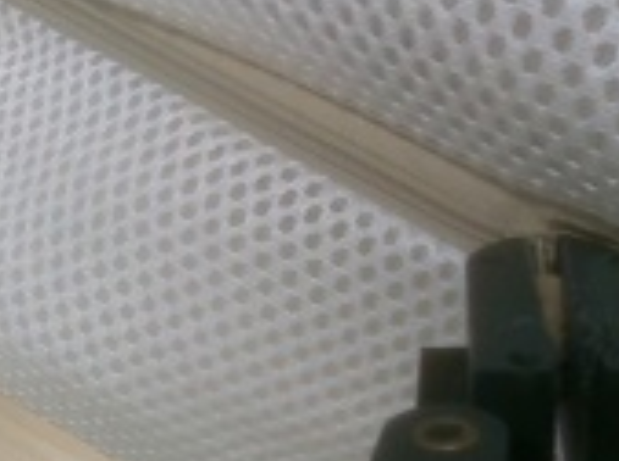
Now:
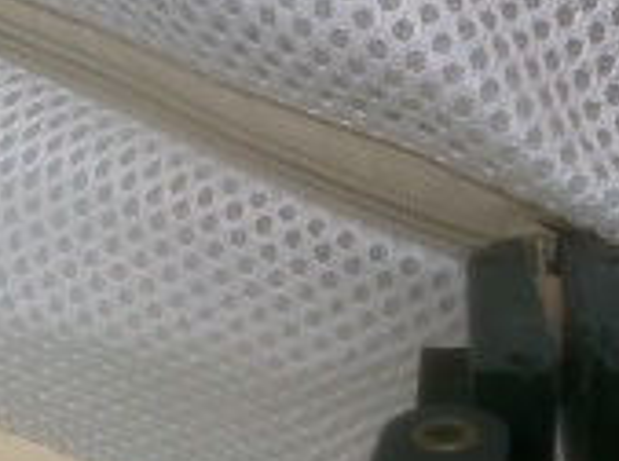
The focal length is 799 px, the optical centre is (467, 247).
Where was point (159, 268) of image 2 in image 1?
[391, 366]
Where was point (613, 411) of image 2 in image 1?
on the gripper
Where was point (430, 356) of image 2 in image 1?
on the gripper
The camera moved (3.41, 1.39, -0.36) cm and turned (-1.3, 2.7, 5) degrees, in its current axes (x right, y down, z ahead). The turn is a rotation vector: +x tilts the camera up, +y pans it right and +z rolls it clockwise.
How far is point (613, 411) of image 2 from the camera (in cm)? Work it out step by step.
Match in image 1: it moves with the camera, so can't triangulate
Estimated depth ≈ 7.4 cm
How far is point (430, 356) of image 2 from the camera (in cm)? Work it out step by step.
Match in image 1: it moves with the camera, so can't triangulate
Estimated depth ≈ 8.6 cm
